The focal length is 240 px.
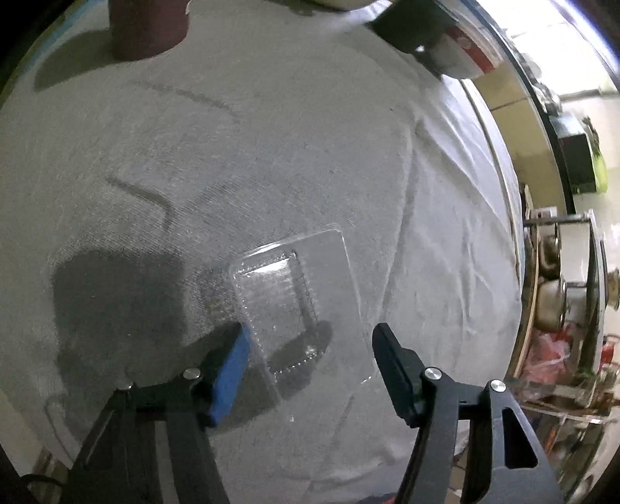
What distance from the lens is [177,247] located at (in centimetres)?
10.8

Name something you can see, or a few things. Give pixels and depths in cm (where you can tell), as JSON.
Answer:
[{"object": "worktop", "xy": [271, 135], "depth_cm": 13.0}, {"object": "clear plastic tray", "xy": [294, 294]}]

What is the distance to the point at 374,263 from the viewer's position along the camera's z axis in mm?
162

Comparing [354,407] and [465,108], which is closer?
[354,407]

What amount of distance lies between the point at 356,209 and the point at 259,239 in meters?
0.07

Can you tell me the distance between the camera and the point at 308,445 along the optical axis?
13.9 centimetres

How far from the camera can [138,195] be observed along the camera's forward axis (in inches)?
3.82

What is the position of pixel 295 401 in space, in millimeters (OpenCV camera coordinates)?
(-9, 86, 135)

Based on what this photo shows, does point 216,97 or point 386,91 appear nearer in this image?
point 216,97

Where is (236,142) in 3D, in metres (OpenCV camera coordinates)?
(-0.042, -0.071, 0.120)

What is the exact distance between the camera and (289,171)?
13.5cm

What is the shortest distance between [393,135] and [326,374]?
197 millimetres

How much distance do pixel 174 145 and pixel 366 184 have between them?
0.423ft

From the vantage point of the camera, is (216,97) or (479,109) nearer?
(216,97)

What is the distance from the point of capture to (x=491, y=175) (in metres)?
0.28

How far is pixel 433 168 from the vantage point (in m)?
0.20

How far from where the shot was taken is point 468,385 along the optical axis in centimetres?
6.6

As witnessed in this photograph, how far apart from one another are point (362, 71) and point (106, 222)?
237 mm
